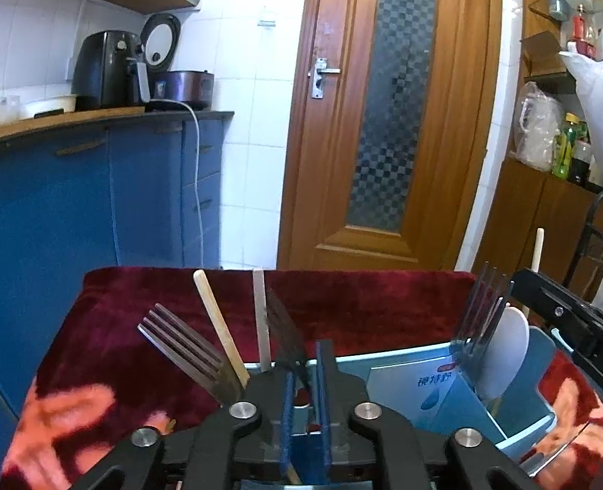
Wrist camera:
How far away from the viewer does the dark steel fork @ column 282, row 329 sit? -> roughly 4.4 in
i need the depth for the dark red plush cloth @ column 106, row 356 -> roughly 9.4 in
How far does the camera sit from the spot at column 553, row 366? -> roughly 10.6 in
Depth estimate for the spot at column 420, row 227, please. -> roughly 55.0 in
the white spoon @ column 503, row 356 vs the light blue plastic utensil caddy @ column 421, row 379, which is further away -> the light blue plastic utensil caddy
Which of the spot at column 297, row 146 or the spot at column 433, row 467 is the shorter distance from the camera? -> the spot at column 433, row 467
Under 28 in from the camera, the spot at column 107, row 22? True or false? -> false
